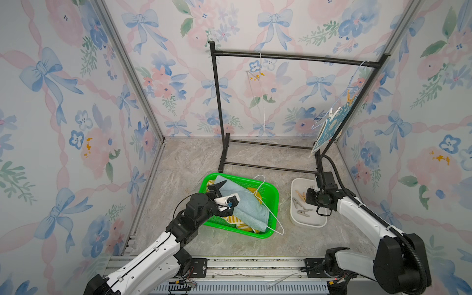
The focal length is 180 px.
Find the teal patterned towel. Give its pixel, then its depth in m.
(330, 125), 0.840 m
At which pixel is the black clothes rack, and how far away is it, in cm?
(319, 171), 105.5 cm
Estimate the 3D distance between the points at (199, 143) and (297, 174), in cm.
64.3
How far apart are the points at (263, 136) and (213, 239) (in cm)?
73.5
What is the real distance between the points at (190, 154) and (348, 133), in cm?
100.5
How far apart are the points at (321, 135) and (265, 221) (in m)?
0.465
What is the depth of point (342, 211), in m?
0.588
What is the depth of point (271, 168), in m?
1.062
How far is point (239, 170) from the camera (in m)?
1.074
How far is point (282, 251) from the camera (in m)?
0.804
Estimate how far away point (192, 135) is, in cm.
126.9
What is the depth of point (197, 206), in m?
0.571
